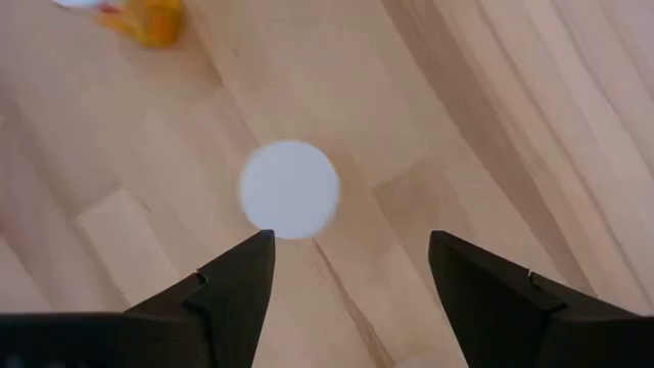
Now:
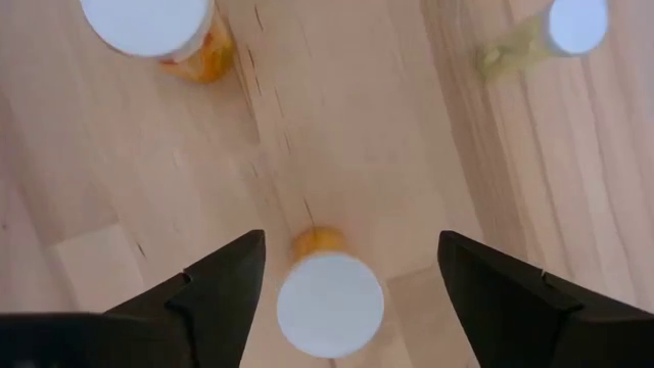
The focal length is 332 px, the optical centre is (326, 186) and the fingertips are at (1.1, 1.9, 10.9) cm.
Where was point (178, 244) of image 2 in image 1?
[179, 200]
